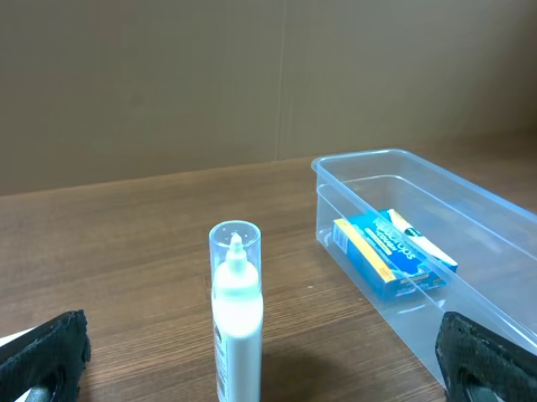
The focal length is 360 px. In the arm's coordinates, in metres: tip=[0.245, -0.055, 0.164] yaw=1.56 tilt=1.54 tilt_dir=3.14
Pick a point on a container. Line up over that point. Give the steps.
Container: at (536, 283)
Going straight down, the gripper lands: below the picture
Error right in the picture ≈ 0.238 m
Error up in the picture ≈ 0.178 m
Picture right, in the arm's axes = (cos(yaw), sin(yaw)) = (cos(1.56), sin(1.56)) = (0.011, 1.000)
Picture up, in the arm's axes = (-sin(yaw), cos(yaw)) = (-1.000, 0.011)
Move = error right × picture right + error up × picture up = 0.238 × (0.011, 1.000) + 0.178 × (-1.000, 0.011) = (-0.175, 0.240) m
Target = tip + move = (0.245, -0.055) + (-0.175, 0.240) = (0.070, 0.185) m
Length of the move = √((-0.175)² + 0.240²) = 0.297 m
Lined up already (within 0.02 m)? 0.297 ≥ 0.02, so no
